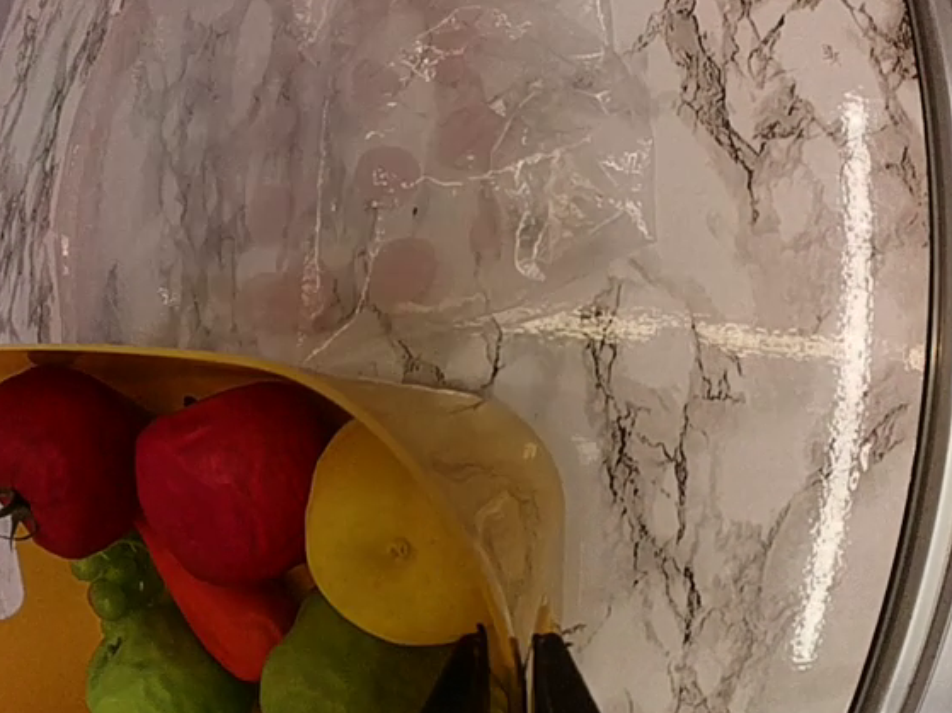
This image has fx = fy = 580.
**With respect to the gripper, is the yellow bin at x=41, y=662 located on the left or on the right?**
left

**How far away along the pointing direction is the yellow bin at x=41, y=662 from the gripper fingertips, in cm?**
6.1

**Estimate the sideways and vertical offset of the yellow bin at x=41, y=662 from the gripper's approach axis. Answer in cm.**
left: 25.4; down: 15.2

